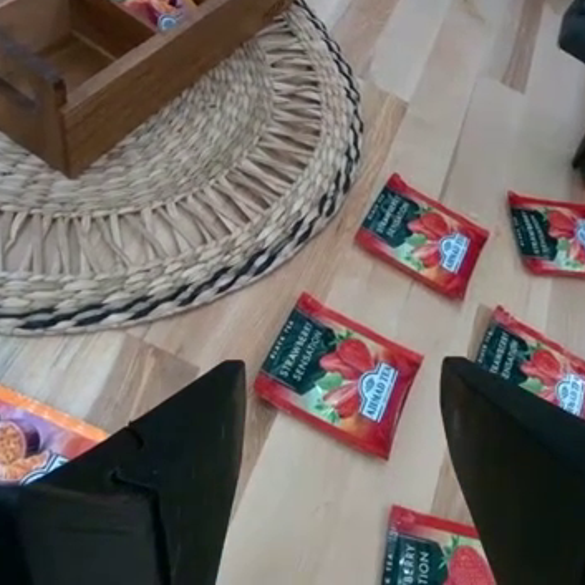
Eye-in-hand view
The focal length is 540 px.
Does the strawberry sachet stretch wider than 10 centimetres?
=> nope
